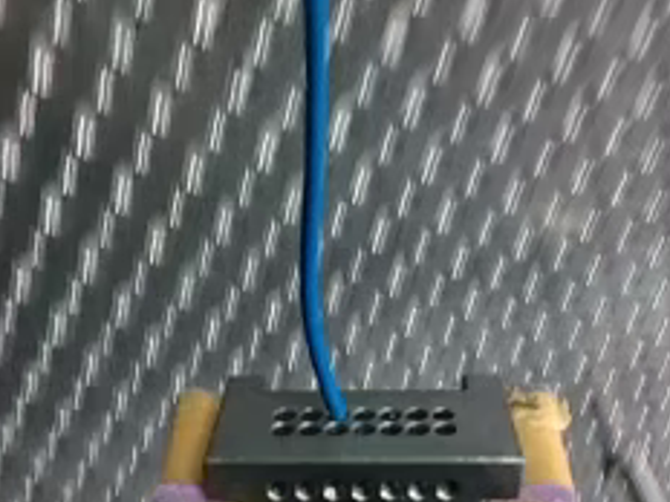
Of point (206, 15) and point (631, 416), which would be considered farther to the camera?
point (631, 416)

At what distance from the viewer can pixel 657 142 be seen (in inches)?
9.27

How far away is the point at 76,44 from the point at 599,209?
146mm

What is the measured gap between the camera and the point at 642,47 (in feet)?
0.707

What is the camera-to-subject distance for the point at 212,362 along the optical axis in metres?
0.272

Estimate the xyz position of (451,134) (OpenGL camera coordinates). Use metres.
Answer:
(0.030, 0.030, -0.225)

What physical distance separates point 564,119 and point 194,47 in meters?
0.096

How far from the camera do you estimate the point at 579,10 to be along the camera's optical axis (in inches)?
8.14

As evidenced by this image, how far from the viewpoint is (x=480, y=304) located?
26.9 cm

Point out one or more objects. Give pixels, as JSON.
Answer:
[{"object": "grey connector", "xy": [365, 451]}, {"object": "cable", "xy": [316, 142]}]

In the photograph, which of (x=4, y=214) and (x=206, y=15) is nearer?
(x=206, y=15)

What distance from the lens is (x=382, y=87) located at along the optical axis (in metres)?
0.214

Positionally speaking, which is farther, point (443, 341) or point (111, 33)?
point (443, 341)

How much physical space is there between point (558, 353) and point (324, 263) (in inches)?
3.67

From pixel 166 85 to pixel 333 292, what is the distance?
83 mm

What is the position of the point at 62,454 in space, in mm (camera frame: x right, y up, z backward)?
(-93, -70, -296)

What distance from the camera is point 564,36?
8.30 inches

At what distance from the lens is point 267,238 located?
241 millimetres
